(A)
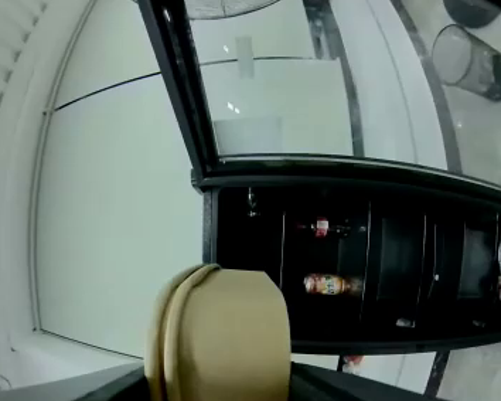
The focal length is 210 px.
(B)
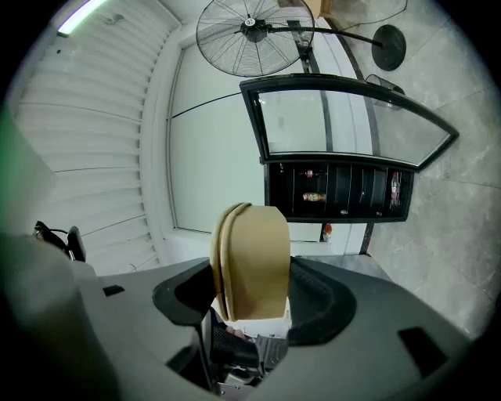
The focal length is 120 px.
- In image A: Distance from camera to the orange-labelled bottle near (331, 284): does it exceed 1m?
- no
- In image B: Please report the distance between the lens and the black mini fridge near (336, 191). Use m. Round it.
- 0.87m
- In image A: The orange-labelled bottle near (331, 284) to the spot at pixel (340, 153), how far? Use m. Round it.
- 0.42m
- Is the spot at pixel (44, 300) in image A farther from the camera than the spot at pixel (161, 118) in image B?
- no
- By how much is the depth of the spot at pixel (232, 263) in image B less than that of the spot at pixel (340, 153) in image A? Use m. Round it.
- 0.34m
